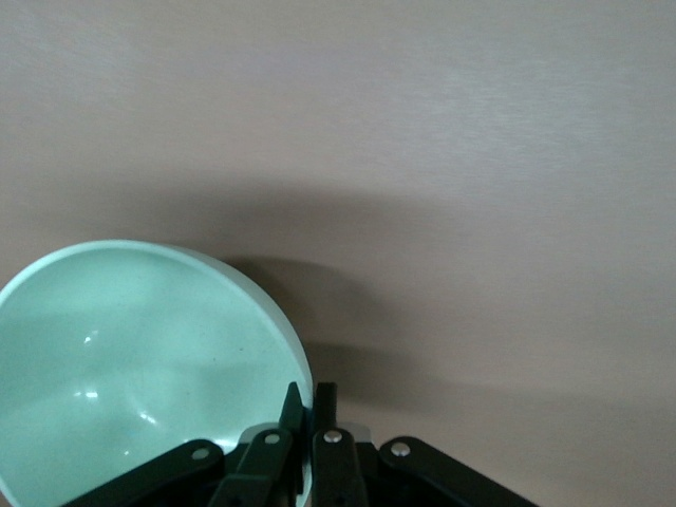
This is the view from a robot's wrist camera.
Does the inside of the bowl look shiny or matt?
Shiny, with bright highlights
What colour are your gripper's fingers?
Black
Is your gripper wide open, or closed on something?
Closed on the bowl's rim
How far apart, point to point, are the bowl seen at x=137, y=358 and the surface at x=257, y=173?
4.1 inches
